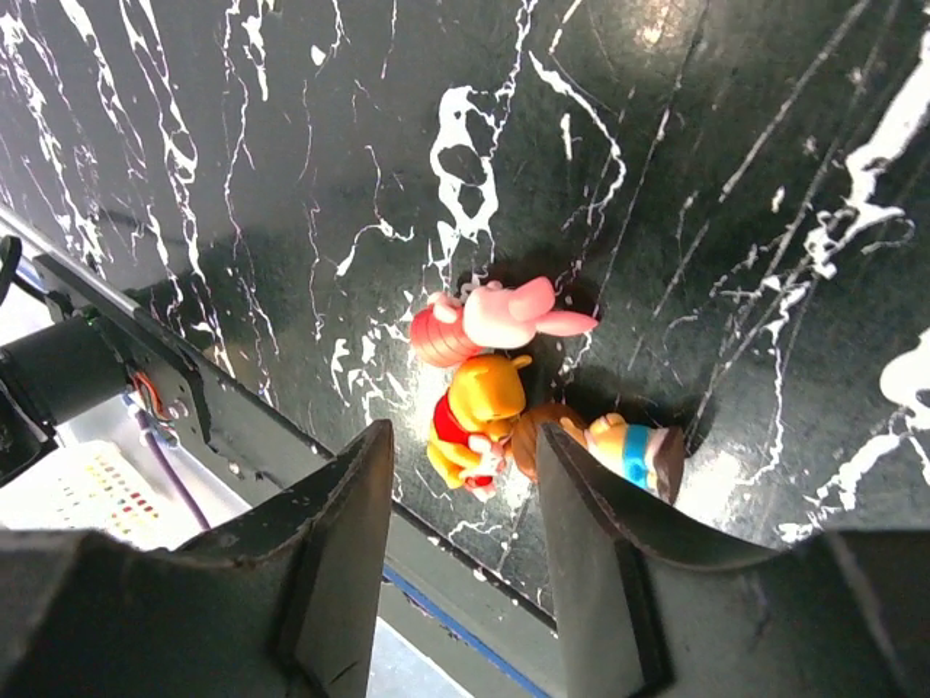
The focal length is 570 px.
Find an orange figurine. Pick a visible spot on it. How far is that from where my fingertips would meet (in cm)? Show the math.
Where the fingertips would meet: at (463, 429), depth ≈ 14.9 cm
Orange figurine: at (483, 403), depth ≈ 17.8 cm
Forward = object depth − fingertip depth = 17.8 − 14.9 = 2.9 cm
Right of the fingertips ≈ 0.6 cm
Down from the fingertips ≈ -0.4 cm
Straight-line distance = √(forward² + right² + down²) = √(2.9² + 0.6² + (-0.4)²) = 3.0 cm
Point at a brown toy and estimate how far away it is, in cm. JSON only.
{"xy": [520, 454], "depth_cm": 17.7}
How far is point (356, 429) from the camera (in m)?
0.277
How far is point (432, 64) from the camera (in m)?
0.156
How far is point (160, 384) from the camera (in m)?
0.388
